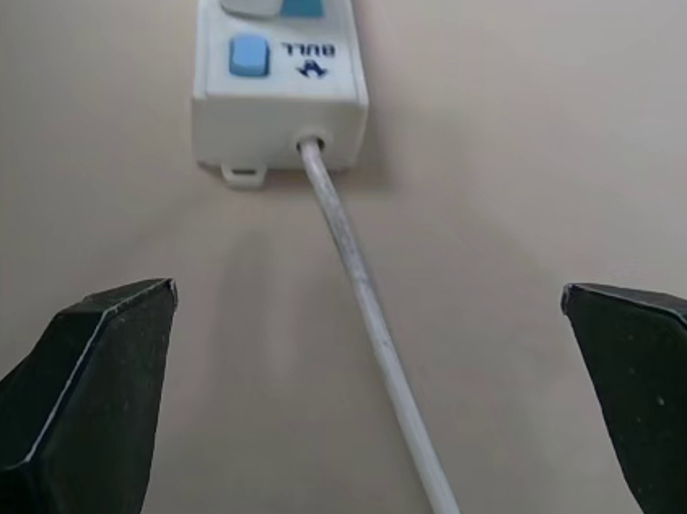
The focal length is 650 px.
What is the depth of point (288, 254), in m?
0.21
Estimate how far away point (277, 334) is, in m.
0.19
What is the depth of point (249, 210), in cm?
21.4
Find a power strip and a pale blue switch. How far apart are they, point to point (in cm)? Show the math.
Power strip: at (280, 82), depth ≈ 20.3 cm
Pale blue switch: at (251, 51), depth ≈ 20.6 cm
Gap across the image ≈ 1.4 cm
Depth gap = 20.6 - 20.3 = 0.3 cm
Total distance = √(gap across the image² + depth gap²) = √(1.4² + 0.3²) = 1.4 cm
